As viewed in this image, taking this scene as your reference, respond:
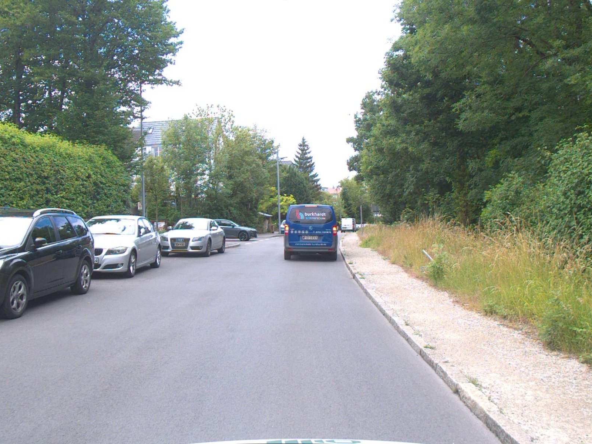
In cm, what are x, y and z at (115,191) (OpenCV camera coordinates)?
(-686, -110, 2253)

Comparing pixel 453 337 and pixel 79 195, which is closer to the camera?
pixel 453 337

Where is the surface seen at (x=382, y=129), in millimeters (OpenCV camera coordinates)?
(5178, -5257, 35798)

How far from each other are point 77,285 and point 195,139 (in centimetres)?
4144

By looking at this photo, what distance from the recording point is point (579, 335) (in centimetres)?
639

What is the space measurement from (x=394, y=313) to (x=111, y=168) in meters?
16.5

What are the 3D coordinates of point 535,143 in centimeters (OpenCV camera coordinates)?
(748, -235, 1879)

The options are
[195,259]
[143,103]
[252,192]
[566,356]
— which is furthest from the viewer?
[252,192]

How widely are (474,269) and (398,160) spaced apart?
88.7 feet

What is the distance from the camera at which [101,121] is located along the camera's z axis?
939 inches

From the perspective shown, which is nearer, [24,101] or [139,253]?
[139,253]

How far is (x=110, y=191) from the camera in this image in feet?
72.5

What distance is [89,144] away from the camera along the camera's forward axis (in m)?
23.6

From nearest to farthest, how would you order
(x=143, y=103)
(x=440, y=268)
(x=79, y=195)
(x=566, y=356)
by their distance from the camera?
(x=566, y=356)
(x=440, y=268)
(x=79, y=195)
(x=143, y=103)

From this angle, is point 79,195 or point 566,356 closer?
point 566,356

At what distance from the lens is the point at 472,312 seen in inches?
362

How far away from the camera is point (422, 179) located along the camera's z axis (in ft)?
110

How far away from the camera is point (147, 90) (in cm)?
2930

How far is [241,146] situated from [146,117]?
26.6 meters

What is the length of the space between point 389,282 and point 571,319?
21.6ft

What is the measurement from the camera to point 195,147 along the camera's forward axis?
49138mm

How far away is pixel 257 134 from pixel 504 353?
180ft

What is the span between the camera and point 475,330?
775 cm
